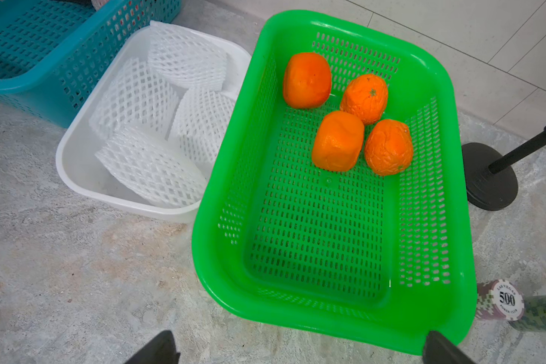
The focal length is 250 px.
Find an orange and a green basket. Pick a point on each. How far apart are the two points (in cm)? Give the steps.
Orange: at (340, 132), depth: about 32.7 cm
Green basket: at (335, 254), depth: about 32.8 cm
Difference across the image: about 14.7 cm
Depth difference = 32.8 - 32.7 = 0.1 cm
Distance = sqrt(difference across the image^2 + depth difference^2) = sqrt(14.7^2 + 0.1^2) = 14.7 cm
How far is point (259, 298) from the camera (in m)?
0.21
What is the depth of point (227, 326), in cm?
28.1
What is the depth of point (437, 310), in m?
0.25
